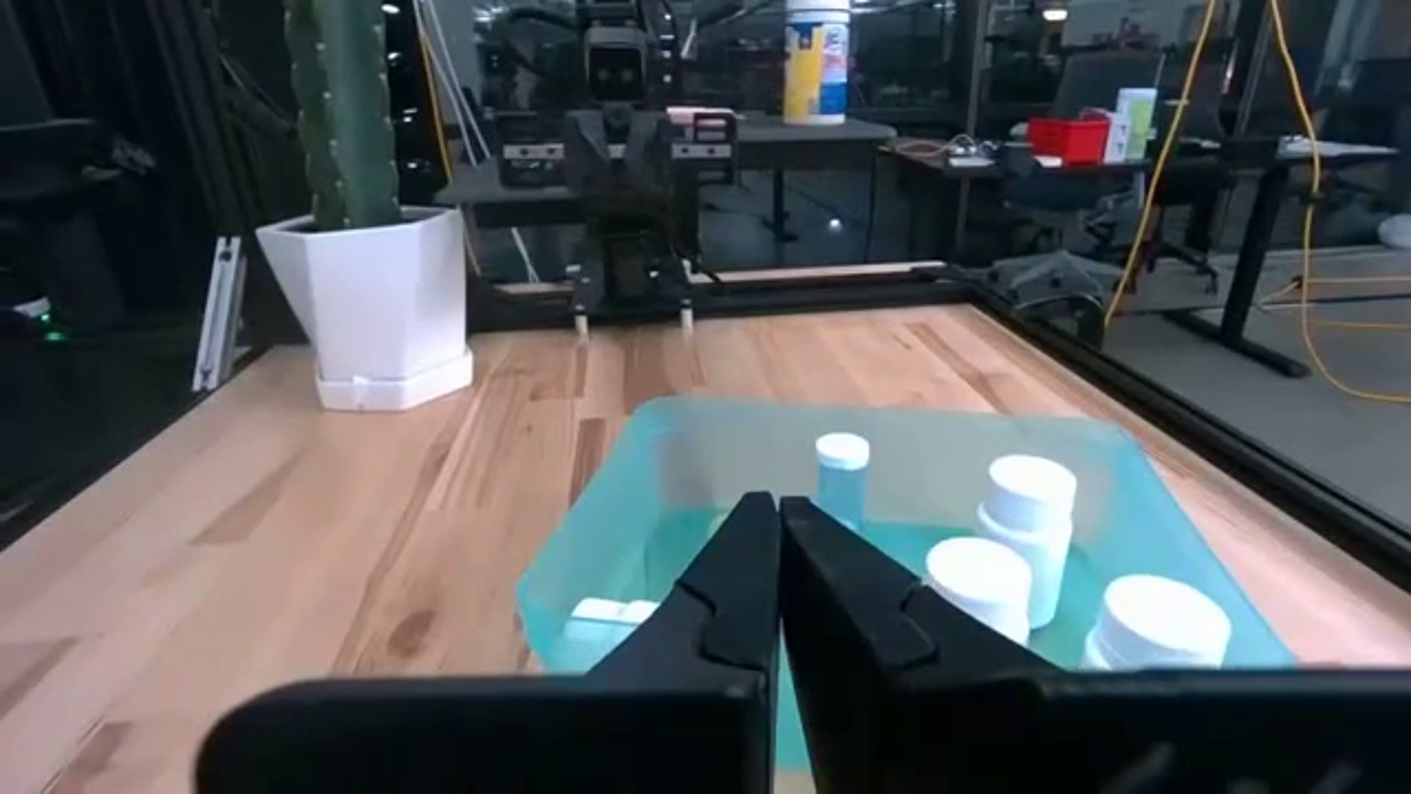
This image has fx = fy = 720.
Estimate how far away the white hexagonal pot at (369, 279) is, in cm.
53.1
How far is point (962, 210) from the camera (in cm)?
246.8
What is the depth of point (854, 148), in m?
1.13
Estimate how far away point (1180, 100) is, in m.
2.32
